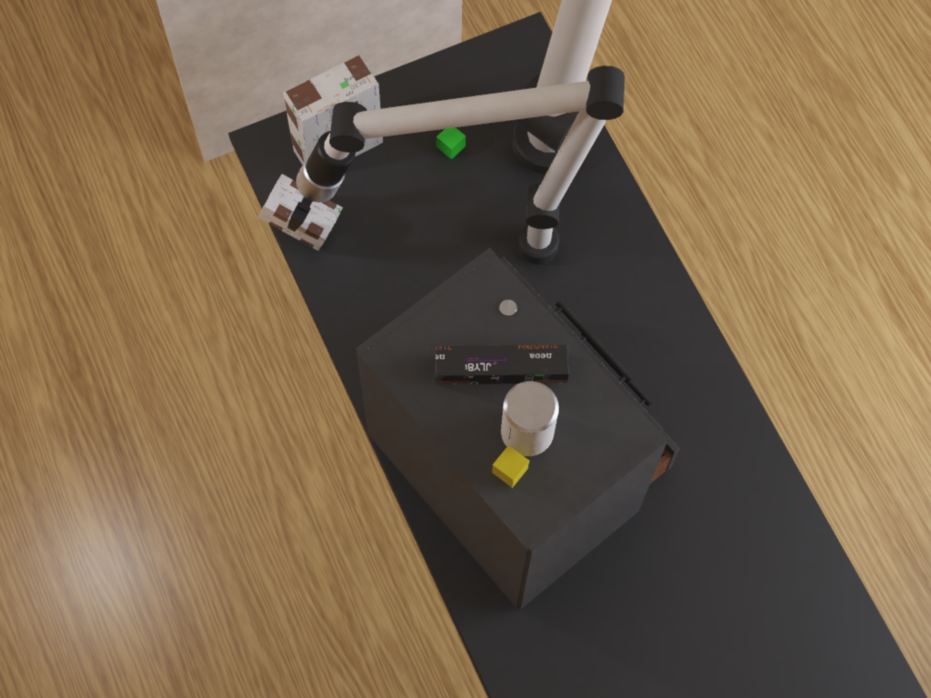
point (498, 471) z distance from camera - 2.2m.
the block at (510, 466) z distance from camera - 2.2m.
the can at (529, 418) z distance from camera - 2.1m.
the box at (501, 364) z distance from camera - 2.2m.
